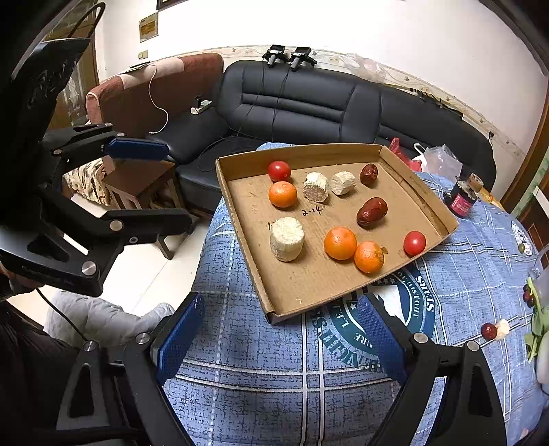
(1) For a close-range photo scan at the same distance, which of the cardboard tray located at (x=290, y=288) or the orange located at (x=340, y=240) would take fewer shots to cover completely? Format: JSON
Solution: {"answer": "the orange"}
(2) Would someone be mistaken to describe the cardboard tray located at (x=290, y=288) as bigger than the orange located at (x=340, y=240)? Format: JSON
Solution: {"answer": "no"}
